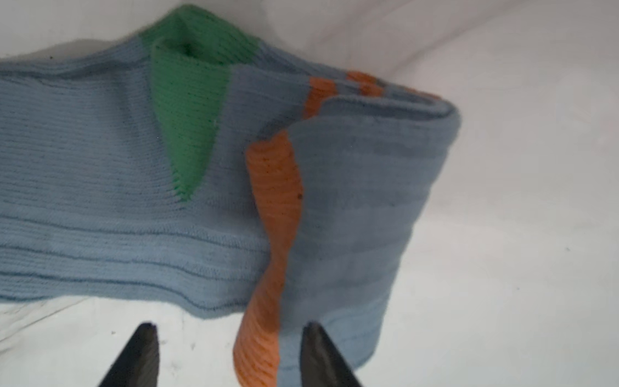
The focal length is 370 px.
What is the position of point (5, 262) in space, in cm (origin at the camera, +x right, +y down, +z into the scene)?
(-11.4, 2.6, 12.2)

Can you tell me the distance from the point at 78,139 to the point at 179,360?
10.1 cm

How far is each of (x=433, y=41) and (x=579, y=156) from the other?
0.225ft

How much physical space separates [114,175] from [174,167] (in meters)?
0.023

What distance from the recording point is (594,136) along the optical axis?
0.508ft

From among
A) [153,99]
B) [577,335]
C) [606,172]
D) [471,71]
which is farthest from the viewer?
[577,335]

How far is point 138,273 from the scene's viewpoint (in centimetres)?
13.6

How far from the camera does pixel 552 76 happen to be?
0.469 feet

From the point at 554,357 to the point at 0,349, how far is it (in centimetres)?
23.6

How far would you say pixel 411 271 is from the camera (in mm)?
164

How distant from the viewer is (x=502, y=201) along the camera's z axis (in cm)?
15.9

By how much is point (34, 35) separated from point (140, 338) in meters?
0.096

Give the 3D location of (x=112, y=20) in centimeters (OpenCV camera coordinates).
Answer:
(-6.5, -5.3, 10.4)

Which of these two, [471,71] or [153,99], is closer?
[153,99]

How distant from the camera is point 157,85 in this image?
4.15 inches

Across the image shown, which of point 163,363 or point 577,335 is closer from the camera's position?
point 163,363

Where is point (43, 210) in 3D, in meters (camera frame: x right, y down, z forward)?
(-0.094, 0.007, 0.116)

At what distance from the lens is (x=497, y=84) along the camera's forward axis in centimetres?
14.0

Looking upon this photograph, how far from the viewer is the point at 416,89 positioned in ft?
0.442

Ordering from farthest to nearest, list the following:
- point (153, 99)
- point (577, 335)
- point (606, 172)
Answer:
point (577, 335), point (606, 172), point (153, 99)

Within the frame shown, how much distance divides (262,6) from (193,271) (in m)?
0.091

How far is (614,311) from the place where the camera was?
7.36 inches
